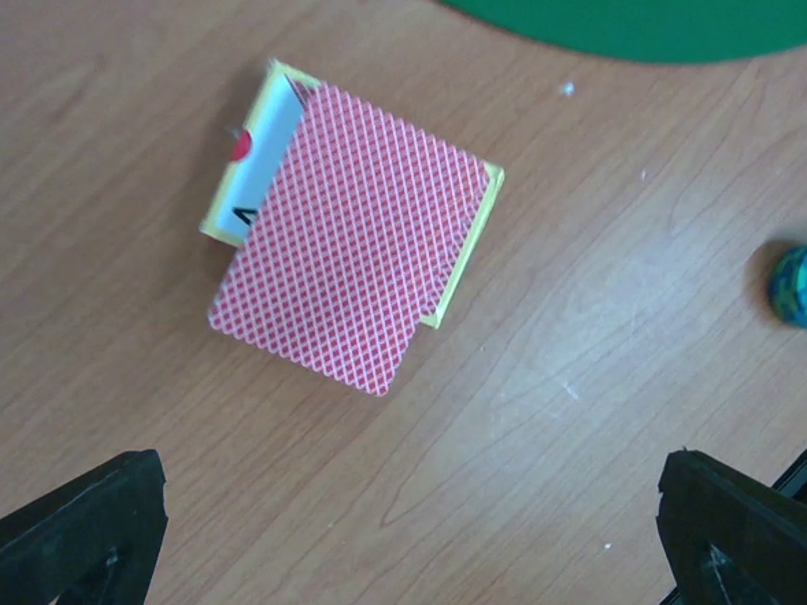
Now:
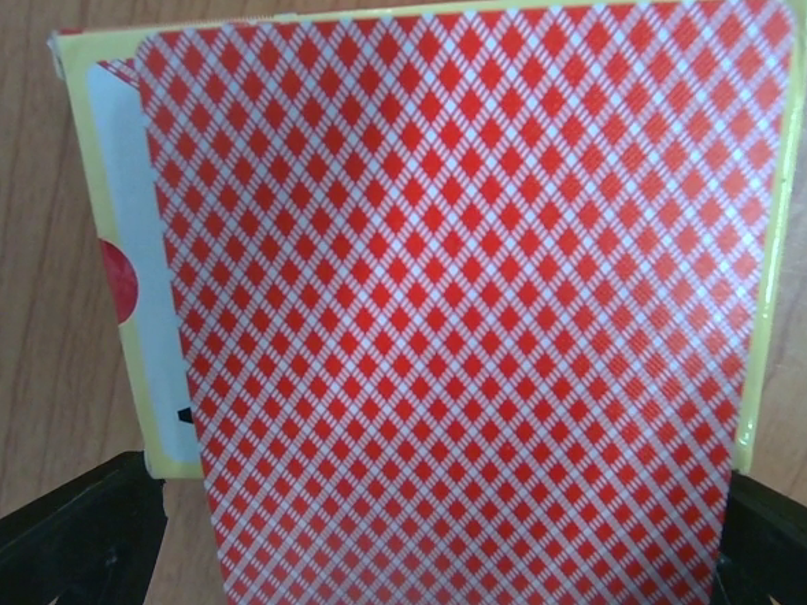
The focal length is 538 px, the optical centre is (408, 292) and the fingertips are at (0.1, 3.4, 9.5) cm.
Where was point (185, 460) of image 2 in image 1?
[222, 229]
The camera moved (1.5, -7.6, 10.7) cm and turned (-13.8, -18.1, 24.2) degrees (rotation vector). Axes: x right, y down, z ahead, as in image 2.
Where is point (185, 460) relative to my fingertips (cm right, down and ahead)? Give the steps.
Same point in image 1: (222, 229)
Lens distortion: small
Corrected for the turn = (222, 229) rotated by (13.8, 18.1, -24.2) degrees = (355, 150)
Disparity in y = 150 - 460 = -310 px
Pixels from centre = 150 - 292 = -142 px
Depth = (focal length * move down - pixels from centre * move ahead) / disparity = (538 * (-7.6) - (-142) * 10.7) / (-310) = (-4088.8 - (-1519.4)) / (-310) = -2569.4 / (-310) = 8.3 cm
Right of the camera = (x - centre x) * depth / focal length = (185 - 408) * 8.3 / 538 = -3.4 cm
Down from the camera = (y - centre y) * depth / focal length = (460 - 292) * 8.3 / 538 = 2.6 cm
From the fingertips = (right, down, depth) - fingertips = (-3.4, 2.6, 8.3) - (0.1, 3.4, 9.5) = (-3.5, -0.8, -1.2) cm
Between the fingers? maybe
